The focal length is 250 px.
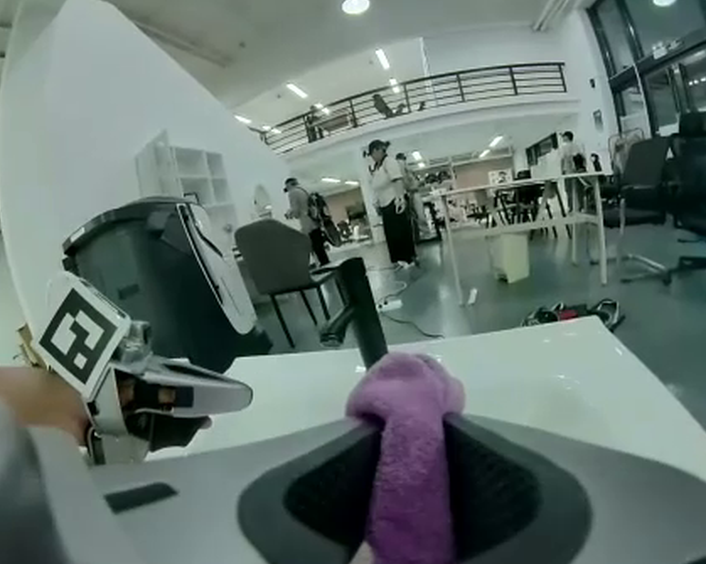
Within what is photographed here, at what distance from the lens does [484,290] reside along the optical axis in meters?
1.607

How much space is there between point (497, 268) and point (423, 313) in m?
0.677

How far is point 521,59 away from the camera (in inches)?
125.10

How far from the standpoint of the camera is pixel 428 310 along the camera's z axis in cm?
158.5

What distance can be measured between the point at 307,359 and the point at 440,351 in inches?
9.36

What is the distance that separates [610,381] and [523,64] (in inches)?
229.79

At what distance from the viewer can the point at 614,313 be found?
80.3cm

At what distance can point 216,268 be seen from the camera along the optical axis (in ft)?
4.202

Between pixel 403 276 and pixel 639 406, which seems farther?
pixel 403 276

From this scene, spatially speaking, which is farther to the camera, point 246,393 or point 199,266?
point 199,266

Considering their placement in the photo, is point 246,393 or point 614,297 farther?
point 614,297

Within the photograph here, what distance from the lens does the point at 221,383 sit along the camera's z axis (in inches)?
8.79

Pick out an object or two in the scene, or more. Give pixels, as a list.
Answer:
- cloth (406, 468)

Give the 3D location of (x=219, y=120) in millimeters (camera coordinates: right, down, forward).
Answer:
(-1679, -1903, 2729)

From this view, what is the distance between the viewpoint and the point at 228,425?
1.156 feet

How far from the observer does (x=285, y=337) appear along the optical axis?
178.1 centimetres

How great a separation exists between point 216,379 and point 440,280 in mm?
2015

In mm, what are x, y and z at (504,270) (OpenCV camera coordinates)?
(1053, -89, 1563)
